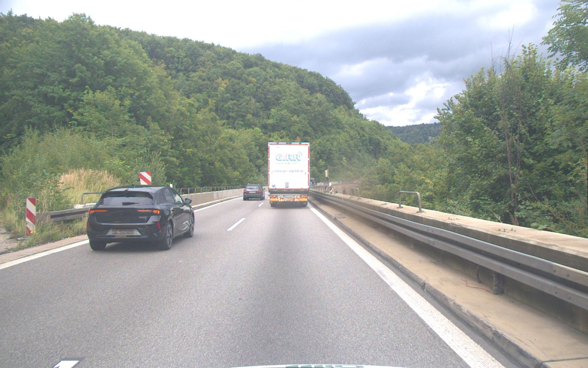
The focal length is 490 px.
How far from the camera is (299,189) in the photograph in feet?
97.1

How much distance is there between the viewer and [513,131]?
16707 millimetres

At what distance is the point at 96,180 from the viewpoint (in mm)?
23589

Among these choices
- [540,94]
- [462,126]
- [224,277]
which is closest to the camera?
[224,277]

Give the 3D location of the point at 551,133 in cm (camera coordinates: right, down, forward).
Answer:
(781, -141, 1531)

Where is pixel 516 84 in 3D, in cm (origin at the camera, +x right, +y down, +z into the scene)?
(749, -316, 1705)

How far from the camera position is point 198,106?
60.5 meters

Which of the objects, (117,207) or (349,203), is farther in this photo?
(349,203)

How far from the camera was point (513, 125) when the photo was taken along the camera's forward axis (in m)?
16.7

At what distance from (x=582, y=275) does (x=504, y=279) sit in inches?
69.6

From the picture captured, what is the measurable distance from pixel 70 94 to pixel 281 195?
29.7 m

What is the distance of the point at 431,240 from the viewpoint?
28.3ft

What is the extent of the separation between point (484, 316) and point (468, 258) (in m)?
1.61

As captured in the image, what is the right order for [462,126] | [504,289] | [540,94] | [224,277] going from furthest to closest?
[462,126] → [540,94] → [224,277] → [504,289]

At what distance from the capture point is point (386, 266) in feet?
31.2

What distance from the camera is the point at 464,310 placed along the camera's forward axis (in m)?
5.78

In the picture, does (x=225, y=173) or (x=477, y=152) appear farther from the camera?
(x=225, y=173)

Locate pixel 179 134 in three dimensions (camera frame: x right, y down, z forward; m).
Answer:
(-14.88, -5.58, 61.79)

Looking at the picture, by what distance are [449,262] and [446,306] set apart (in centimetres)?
217

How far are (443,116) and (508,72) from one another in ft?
55.2

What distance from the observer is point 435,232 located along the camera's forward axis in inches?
328

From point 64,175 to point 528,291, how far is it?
26.8m

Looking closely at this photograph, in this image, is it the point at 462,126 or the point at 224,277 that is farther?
the point at 462,126
